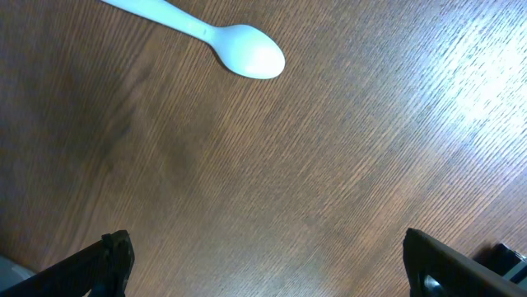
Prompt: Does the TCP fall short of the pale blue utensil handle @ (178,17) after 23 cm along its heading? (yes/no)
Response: No.

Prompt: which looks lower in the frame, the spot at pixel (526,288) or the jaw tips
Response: The spot at pixel (526,288).

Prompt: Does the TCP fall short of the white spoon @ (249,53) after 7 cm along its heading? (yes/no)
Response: Yes.

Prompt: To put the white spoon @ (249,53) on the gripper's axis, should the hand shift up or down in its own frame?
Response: up

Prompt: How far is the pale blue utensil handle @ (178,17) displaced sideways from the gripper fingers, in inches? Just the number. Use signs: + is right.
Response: -2.4

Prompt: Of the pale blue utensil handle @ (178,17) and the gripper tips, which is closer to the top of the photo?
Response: The pale blue utensil handle @ (178,17).

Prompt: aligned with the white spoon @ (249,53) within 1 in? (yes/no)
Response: No.

